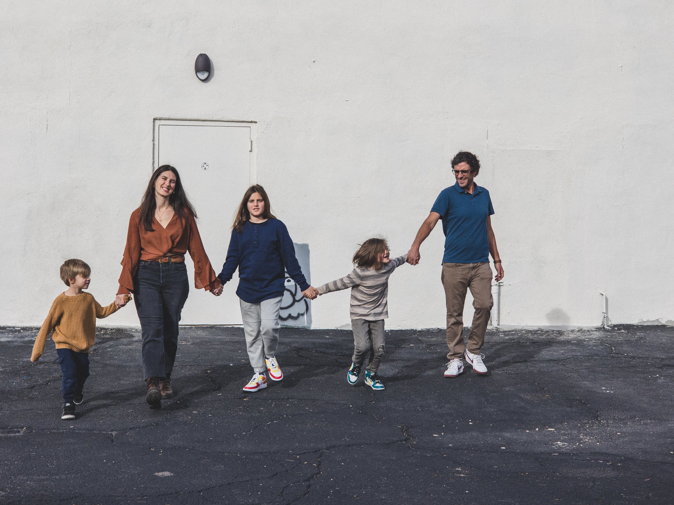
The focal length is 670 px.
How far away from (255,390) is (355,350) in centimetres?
86

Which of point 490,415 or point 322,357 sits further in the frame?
point 322,357

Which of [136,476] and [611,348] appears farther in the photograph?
[611,348]

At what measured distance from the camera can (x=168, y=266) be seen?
492 cm

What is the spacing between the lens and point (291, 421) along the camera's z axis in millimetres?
4634

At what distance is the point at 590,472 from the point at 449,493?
882 millimetres

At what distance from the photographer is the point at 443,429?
4542 mm

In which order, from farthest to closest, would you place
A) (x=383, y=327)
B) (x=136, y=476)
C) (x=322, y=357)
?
(x=322, y=357) > (x=383, y=327) > (x=136, y=476)

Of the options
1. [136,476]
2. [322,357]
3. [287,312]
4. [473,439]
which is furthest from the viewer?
[287,312]

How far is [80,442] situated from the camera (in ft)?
13.7

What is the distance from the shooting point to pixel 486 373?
5954 millimetres

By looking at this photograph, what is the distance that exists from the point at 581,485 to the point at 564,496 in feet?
0.63

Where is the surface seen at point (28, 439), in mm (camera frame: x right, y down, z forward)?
(-1923, 1167, 4185)

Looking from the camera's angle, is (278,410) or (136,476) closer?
(136,476)

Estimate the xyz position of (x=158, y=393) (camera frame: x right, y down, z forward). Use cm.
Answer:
(-125, 99, 472)

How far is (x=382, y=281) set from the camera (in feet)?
17.6

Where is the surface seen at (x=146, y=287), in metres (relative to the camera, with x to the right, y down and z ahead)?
(-1.38, 0.25, 4.87)

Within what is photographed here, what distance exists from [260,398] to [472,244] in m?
2.22

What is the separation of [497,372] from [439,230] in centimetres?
236

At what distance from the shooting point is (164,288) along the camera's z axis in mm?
4926

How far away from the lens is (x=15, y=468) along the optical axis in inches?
146

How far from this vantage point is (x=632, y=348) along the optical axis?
23.6 feet

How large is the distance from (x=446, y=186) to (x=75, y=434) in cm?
515
